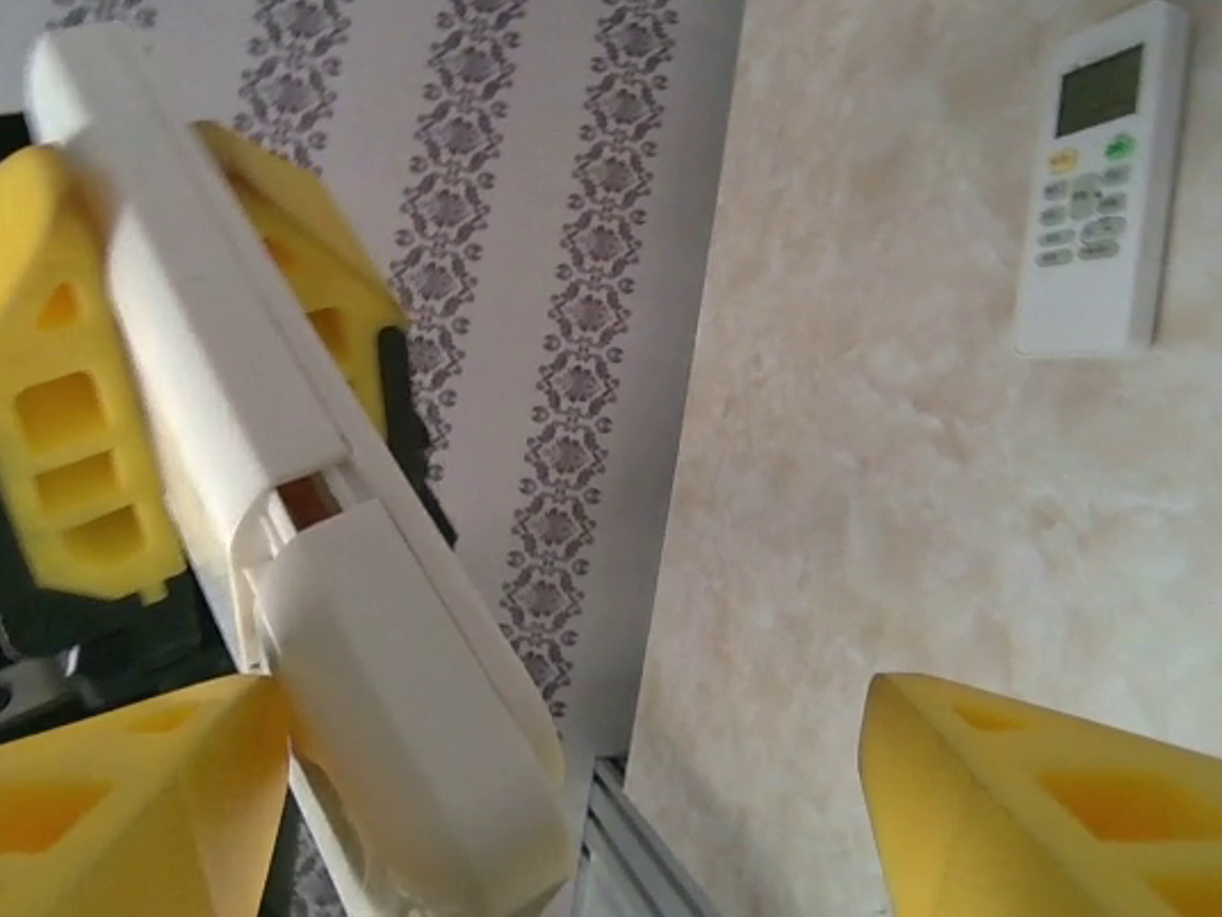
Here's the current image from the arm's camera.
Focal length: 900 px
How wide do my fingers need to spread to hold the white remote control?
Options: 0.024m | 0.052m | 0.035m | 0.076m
0.052m

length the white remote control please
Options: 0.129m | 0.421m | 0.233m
0.129m

